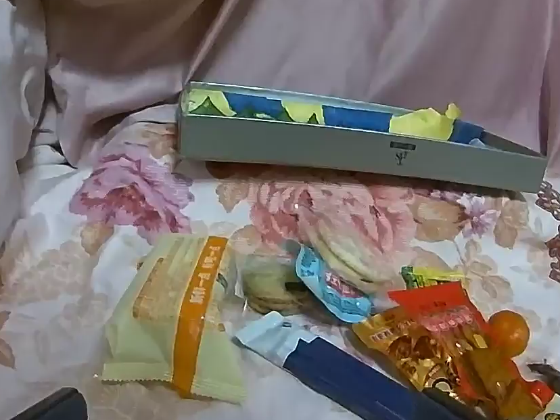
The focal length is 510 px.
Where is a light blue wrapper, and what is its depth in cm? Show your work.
Location: (329, 285)
Edge pixels: (295, 258), (365, 318)
Apparent size = √((365 - 295)² + (318 - 258)²) = 92 px
Physical size ≈ 6.5 cm
Depth = focal length · physical size / apparent size = 510 · 6.5 / 92 = 36.0 cm
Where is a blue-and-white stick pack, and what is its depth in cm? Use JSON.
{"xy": [353, 387], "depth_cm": 28.6}
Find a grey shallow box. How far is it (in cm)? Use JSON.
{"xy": [353, 153], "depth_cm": 39.0}
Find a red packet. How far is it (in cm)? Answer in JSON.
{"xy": [448, 326], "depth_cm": 33.1}
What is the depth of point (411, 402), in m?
0.279
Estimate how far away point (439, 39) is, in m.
0.620
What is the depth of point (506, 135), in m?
0.745
